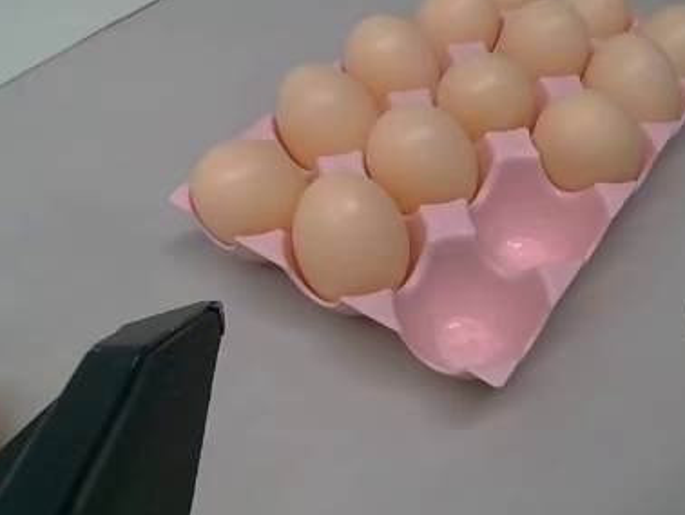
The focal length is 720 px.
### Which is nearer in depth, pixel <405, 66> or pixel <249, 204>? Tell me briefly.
Closer: pixel <249, 204>

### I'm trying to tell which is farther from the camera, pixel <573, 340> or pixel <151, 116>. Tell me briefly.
Looks like pixel <151, 116>.

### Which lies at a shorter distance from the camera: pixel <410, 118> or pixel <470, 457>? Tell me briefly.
Pixel <470, 457> is closer to the camera.

